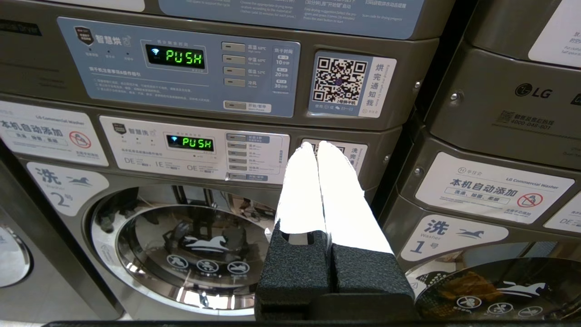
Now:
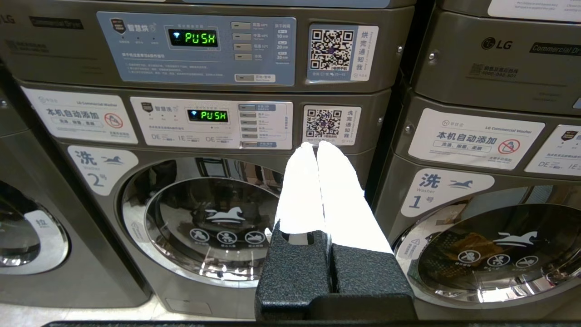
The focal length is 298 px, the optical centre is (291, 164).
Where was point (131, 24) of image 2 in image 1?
[101, 35]
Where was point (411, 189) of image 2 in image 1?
[415, 233]
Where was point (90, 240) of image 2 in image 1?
[55, 257]
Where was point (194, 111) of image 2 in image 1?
[174, 137]
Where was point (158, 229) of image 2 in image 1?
[132, 252]
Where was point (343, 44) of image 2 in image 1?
[353, 76]
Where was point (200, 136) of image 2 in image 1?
[181, 164]
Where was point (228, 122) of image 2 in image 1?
[214, 152]
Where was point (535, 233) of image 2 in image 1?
[543, 285]
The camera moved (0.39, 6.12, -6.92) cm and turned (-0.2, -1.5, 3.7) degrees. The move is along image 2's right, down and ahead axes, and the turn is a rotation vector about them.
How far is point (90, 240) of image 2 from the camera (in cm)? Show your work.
In image 1: (55, 257)
Lens distortion: small
Without the rotation = (55, 257) rotated by (0.2, 1.5, -3.7) degrees = (74, 269)
Shift in y = 269 - 240 = 29 px
Pixels from centre = 269 - 164 = 105 px
Depth = (focal length · move down - pixels from centre · move ahead) / shift = (298 · 6.12 - 105 · (-6.92)) / 29 = (1823.76 - (-726.6)) / 29 = 2550.36 / 29 = 87.9 cm
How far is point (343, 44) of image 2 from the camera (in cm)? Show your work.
In image 1: (353, 76)
Lens distortion: small
Without the rotation = (353, 76) rotated by (0.2, 1.5, -3.7) degrees = (355, 70)
Shift in y = 70 - 44 = 26 px
Pixels from centre = 70 - 164 = -94 px
Depth = (focal length · move down - pixels from centre · move ahead) / shift = (298 · 6.12 - (-94) · (-6.92)) / 26 = (1823.76 - 650.48) / 26 = 1173.28 / 26 = 45.1 cm
